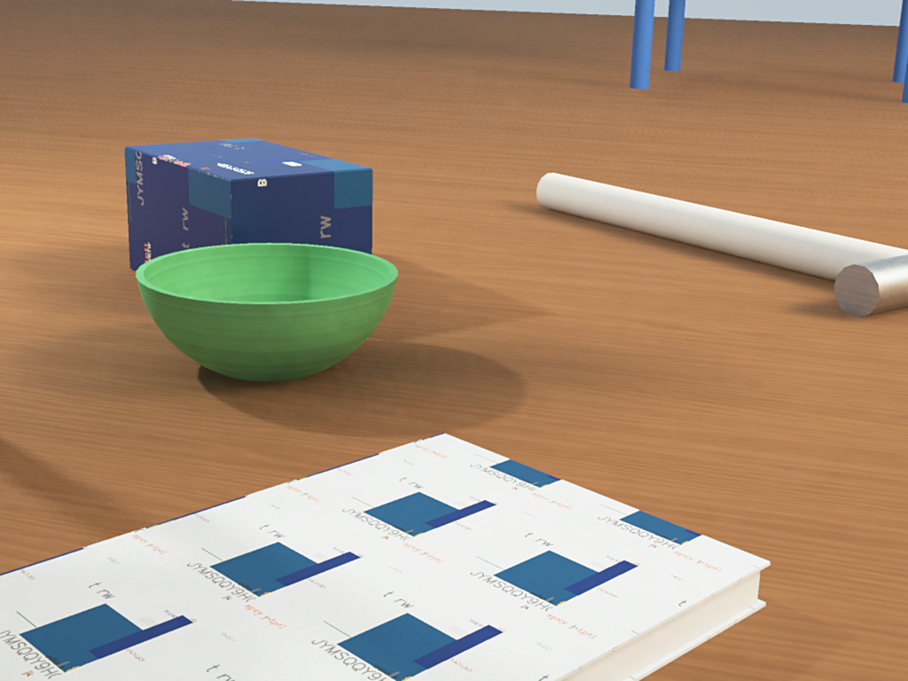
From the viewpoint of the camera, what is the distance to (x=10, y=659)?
0.28 m

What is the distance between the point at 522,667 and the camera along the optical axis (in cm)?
28.1

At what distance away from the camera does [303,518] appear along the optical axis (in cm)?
35.4

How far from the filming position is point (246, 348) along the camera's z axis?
0.48m

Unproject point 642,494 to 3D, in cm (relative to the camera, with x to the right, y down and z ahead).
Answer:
(6.1, 5.0, 41.0)

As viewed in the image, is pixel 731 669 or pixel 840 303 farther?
pixel 840 303

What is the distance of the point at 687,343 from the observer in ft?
1.90

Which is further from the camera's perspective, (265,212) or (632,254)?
(632,254)

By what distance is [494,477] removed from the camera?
38.6cm

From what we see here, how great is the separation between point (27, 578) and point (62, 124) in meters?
1.03

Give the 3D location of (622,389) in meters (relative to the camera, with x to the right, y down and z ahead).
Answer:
(0.069, 0.020, 0.511)

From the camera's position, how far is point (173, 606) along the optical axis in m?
0.30

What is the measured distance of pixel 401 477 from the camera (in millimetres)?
384

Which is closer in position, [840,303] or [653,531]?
[653,531]

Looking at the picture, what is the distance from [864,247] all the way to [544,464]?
32.5cm

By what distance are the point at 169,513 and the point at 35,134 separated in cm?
89.5

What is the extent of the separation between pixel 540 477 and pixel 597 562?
0.06 m
